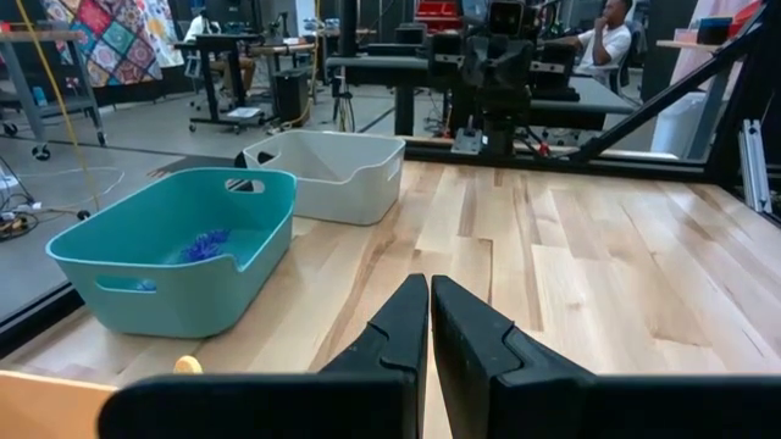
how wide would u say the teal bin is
201 mm
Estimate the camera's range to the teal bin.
279 mm
